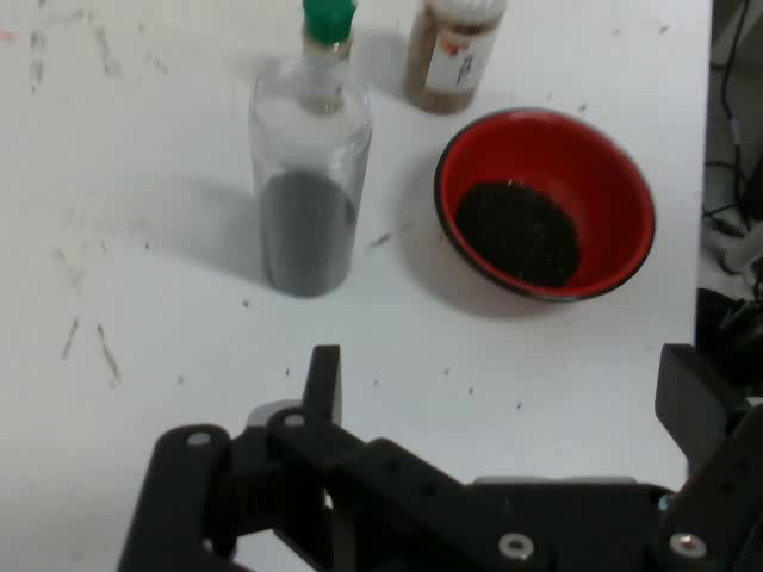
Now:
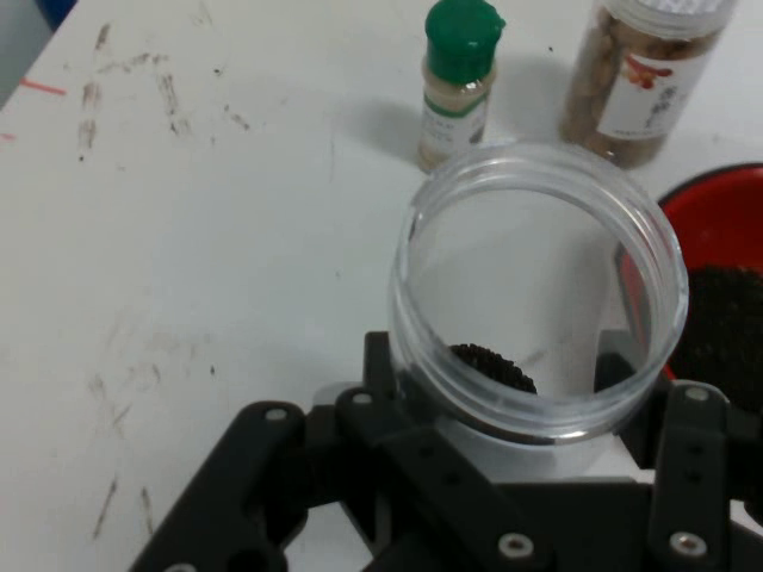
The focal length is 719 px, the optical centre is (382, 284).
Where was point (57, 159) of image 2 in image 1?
[12, 89]
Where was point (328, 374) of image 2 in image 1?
[233, 250]
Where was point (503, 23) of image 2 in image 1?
[357, 1]
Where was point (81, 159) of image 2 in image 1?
[33, 88]
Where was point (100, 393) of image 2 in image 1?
[60, 262]
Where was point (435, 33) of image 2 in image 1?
[310, 6]
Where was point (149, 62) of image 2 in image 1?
[85, 18]
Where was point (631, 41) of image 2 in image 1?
[443, 21]
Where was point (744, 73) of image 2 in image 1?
[533, 51]
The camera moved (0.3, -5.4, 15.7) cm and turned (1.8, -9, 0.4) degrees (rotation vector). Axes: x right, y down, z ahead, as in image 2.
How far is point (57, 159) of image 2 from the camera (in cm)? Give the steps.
Match in image 1: (12, 89)
Lens distortion: small
With the camera's turn undone = (12, 89) rotated by (-1.8, 9, -0.4) degrees = (146, 127)
Disparity in x = 146 - 57 = 89 px
Pixels from centre = 146 - 382 = -236 px
Depth = (focal length * move right - pixels from centre * move ahead) / disparity = (719 * 0.3 - (-236) * 15.7) / 89 = (215.7 - (-3705.2)) / 89 = 3920.9 / 89 = 44.1 cm
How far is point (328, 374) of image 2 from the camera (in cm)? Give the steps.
Match in image 1: (233, 250)
Lens distortion: small
With the camera's turn undone = (233, 250) rotated by (-1.8, 9, -0.4) degrees = (348, 274)
Disparity in y = 274 - 374 = -100 px
Pixels from centre = 274 - 284 = -10 px
Depth = (focal length * move down - pixels from centre * move ahead) / disparity = (719 * (-5.4) - (-10) * 15.7) / (-100) = (-3882.6 - (-157)) / (-100) = -3725.6 / (-100) = 37.3 cm
